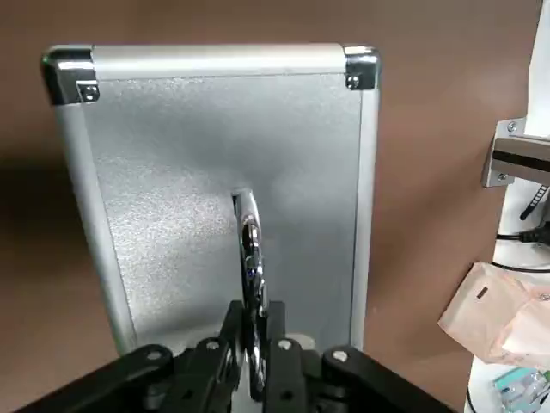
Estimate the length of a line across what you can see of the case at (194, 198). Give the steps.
Real size: about 14.8 cm
Edges: (77, 199), (371, 197)
Size in pixels = sqrt((371 - 77)^2 + (199 - 197)^2) = 294 px
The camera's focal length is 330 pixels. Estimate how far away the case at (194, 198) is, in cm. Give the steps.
Distance from the camera = focal length * real size / size in pixels = 330 * 14.8 / 294 = 16.6 cm
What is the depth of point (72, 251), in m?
0.314
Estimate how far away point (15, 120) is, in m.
0.267
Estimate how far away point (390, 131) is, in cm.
35.0
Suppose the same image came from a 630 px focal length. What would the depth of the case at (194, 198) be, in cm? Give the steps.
Distance from the camera = focal length * real size / size in pixels = 630 * 14.8 / 294 = 31.7 cm
